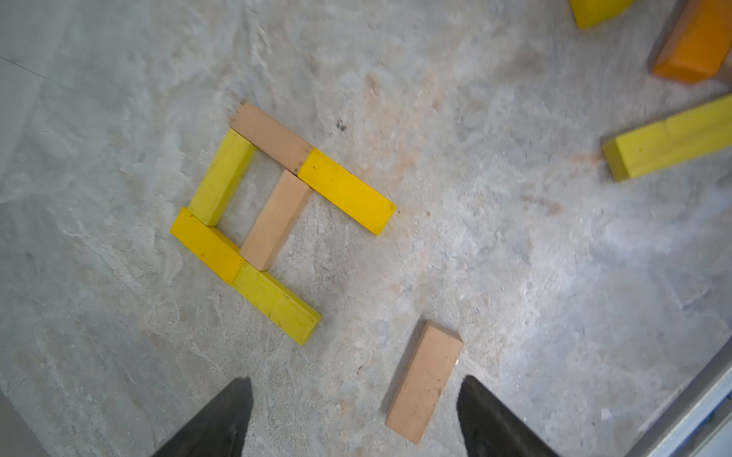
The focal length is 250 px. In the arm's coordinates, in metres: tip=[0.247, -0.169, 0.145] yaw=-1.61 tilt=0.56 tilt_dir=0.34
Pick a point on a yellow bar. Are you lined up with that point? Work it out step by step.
Yellow bar: pixel (283, 307)
Spot straight below the gripper: (389, 308)
Error right in the image ≈ -0.093 m
Error up in the image ≈ 0.000 m
Image right, in the arm's axes = (cos(yaw), sin(yaw)) = (cos(-1.61), sin(-1.61)) = (-0.039, -0.999)
Image up, in the arm's axes = (-sin(yaw), cos(yaw)) = (0.999, -0.039)
Move = error right * image right + error up * image up = -0.093 * (-0.039, -0.999) + 0.000 * (0.999, -0.039) = (0.004, 0.093) m
Target = tip + move = (0.247, -0.169) + (0.004, 0.093) = (0.251, -0.076) m
Distance to move = sqrt(0.004^2 + 0.093^2) = 0.093 m
Lined up (within 0.02 m)? 0.093 >= 0.02, so no
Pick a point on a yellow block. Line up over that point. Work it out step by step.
Yellow block: pixel (324, 175)
Spot straight below the gripper: (389, 308)
Error right in the image ≈ -0.054 m
Error up in the image ≈ 0.108 m
Image right, in the arm's axes = (cos(yaw), sin(yaw)) = (cos(-1.61), sin(-1.61)) = (-0.039, -0.999)
Image up, in the arm's axes = (-sin(yaw), cos(yaw)) = (0.999, -0.039)
Move = error right * image right + error up * image up = -0.054 * (-0.039, -0.999) + 0.108 * (0.999, -0.039) = (0.110, 0.050) m
Target = tip + move = (0.247, -0.169) + (0.110, 0.050) = (0.357, -0.119) m
Distance to move = sqrt(0.110^2 + 0.050^2) = 0.121 m
Lined up before moving (within 0.02 m)? 0.121 >= 0.02, so no
